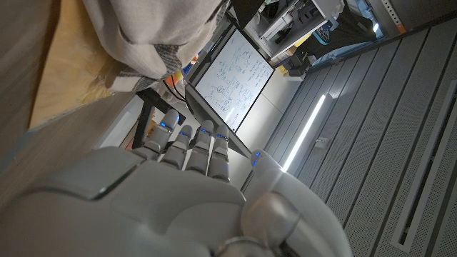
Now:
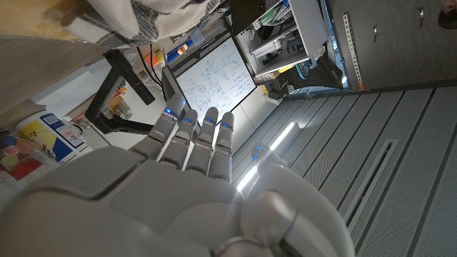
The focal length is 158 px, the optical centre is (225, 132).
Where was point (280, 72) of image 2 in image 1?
[297, 46]
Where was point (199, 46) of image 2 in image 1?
[209, 50]
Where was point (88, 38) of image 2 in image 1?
[126, 89]
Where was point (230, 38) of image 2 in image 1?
[236, 30]
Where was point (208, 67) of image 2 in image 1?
[221, 67]
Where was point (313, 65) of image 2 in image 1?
[334, 25]
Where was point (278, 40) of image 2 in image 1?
[287, 13]
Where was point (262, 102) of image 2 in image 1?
[284, 83]
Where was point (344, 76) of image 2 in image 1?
[375, 24]
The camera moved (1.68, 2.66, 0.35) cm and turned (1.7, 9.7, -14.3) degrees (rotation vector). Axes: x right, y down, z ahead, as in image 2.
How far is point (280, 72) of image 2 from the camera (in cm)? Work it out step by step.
In image 1: (297, 46)
Lens distortion: small, but non-square pixels can throw off triangulation
Depth by eye ≈ 231.3 cm
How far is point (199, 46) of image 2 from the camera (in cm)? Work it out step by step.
In image 1: (209, 50)
Lens distortion: small, but non-square pixels can throw off triangulation
Depth by eye ≈ 200.8 cm
